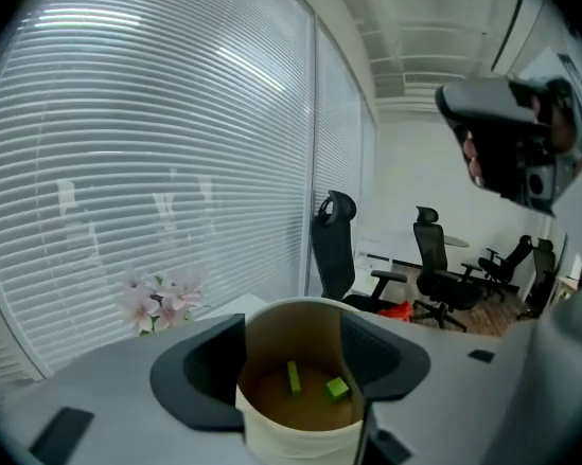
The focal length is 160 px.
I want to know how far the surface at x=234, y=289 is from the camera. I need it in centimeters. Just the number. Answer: 51.2
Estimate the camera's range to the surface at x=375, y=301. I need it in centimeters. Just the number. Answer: 97.7
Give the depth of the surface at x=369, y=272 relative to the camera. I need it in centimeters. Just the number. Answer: 148.3
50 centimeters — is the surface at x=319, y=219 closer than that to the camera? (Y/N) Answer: N
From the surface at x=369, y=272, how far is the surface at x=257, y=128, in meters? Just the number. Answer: 1.549
